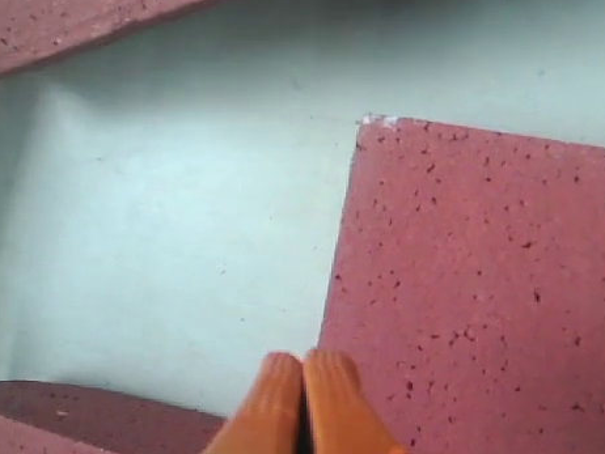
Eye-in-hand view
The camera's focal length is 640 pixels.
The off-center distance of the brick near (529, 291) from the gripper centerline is 6 centimetres right.
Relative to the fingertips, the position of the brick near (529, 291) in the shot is higher.
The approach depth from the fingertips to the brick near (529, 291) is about 5 centimetres.
